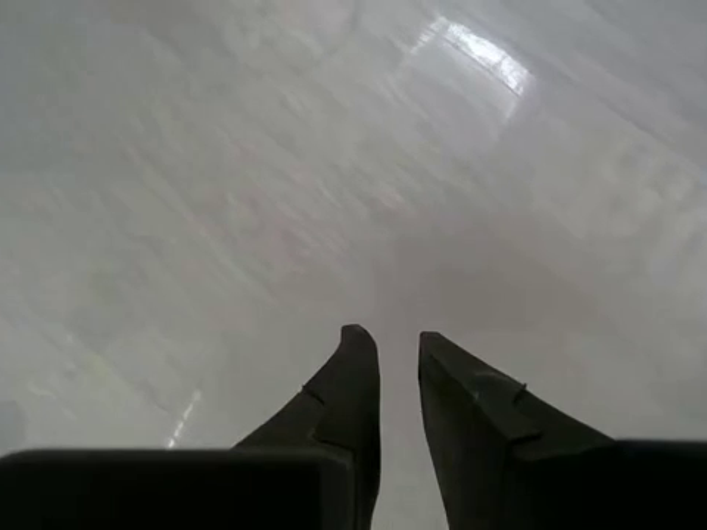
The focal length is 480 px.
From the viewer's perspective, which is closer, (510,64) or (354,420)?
(354,420)

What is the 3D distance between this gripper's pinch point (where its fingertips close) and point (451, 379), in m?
0.030

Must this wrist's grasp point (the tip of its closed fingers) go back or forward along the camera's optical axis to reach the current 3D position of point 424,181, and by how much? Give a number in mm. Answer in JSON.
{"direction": "forward", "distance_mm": 51}

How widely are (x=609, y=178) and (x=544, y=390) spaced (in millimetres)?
71

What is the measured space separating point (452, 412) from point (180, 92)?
15.7 cm

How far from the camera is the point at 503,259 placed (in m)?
0.157

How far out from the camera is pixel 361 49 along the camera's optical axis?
160 mm

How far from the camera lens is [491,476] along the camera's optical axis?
2.51 inches

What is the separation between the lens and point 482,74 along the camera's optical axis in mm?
151

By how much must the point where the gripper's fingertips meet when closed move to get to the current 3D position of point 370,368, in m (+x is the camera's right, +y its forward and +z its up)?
(-0.007, -0.025, 0.001)

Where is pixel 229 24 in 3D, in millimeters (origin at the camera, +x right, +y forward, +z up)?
(-45, 170, 86)

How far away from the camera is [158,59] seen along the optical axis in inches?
7.03

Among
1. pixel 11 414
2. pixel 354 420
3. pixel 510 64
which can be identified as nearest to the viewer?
pixel 354 420

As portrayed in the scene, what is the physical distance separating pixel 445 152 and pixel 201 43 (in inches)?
3.87

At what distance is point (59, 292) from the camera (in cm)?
20.4

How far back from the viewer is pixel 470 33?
150mm

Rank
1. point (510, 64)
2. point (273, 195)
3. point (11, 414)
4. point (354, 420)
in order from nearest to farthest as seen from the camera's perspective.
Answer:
point (354, 420) < point (510, 64) < point (273, 195) < point (11, 414)

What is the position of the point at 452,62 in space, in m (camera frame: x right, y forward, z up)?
(0.032, 0.153, 0.065)

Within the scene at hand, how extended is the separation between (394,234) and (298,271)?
3.8 centimetres

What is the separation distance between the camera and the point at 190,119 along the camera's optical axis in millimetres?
179

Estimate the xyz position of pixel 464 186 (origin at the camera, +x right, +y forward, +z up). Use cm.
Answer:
(3.7, 15.7, 2.6)

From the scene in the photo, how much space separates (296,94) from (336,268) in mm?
63

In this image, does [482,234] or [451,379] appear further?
[482,234]

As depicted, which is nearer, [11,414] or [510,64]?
[510,64]

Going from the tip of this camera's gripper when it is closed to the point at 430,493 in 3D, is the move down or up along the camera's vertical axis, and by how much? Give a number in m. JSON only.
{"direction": "down", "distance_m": 0.065}

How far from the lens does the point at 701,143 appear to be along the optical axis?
0.138 meters

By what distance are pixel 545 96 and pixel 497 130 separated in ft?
0.056
